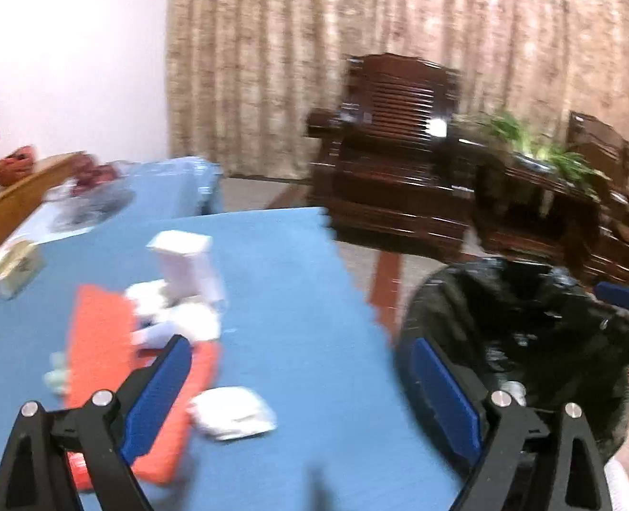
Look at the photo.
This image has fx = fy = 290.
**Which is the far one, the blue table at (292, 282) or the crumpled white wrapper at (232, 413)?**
The blue table

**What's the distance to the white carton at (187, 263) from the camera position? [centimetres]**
26.5 centimetres

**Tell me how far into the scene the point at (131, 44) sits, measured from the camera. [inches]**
58.3 inches

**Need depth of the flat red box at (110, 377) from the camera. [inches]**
7.7 inches

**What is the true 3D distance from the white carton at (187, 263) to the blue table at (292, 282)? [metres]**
0.161 metres

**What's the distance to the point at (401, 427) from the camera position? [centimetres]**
22.3 centimetres

